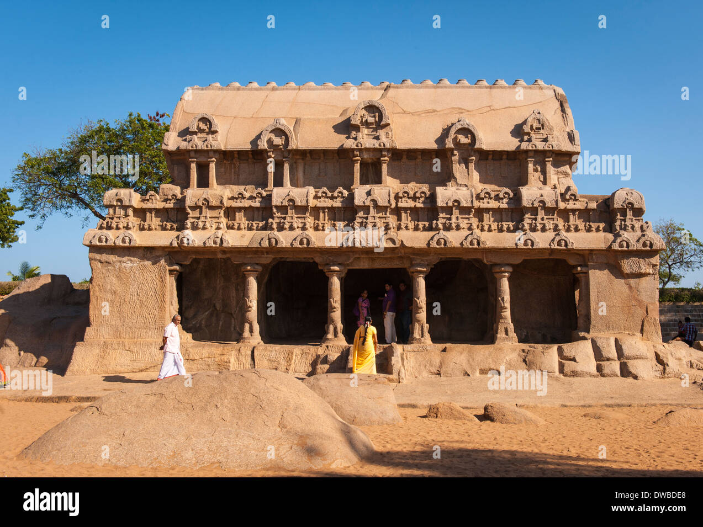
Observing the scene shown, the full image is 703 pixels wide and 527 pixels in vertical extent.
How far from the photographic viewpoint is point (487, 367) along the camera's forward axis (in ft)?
39.8

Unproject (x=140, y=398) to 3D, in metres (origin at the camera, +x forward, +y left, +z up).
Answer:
(7.23, 2.71, -1.74)

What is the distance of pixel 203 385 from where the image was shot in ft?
24.1

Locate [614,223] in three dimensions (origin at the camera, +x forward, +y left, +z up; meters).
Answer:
(12.89, -6.06, 0.93)

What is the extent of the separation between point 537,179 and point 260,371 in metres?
9.18

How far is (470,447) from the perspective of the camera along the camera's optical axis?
7495 millimetres

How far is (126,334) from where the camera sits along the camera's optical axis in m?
13.2

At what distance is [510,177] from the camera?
1425cm

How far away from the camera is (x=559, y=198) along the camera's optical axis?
13060mm

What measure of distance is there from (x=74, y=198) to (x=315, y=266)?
1644 cm

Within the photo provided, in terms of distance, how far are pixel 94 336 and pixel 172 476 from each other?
8.31 m

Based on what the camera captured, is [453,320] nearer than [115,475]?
No

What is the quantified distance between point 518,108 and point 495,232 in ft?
12.2

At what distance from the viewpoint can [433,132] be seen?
46.7 ft

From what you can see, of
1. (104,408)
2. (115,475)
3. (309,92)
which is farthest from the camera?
(309,92)

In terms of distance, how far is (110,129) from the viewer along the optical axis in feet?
89.6

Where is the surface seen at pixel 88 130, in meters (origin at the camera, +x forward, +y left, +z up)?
(27.45, 12.81, 6.49)

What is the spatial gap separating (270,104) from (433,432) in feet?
33.0

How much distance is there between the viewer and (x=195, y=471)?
6.15 meters

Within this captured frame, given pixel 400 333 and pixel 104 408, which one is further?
pixel 400 333

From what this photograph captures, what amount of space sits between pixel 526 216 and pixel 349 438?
806 centimetres

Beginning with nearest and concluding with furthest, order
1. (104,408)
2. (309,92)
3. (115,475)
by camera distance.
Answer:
(115,475) → (104,408) → (309,92)

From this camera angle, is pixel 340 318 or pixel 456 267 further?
pixel 456 267
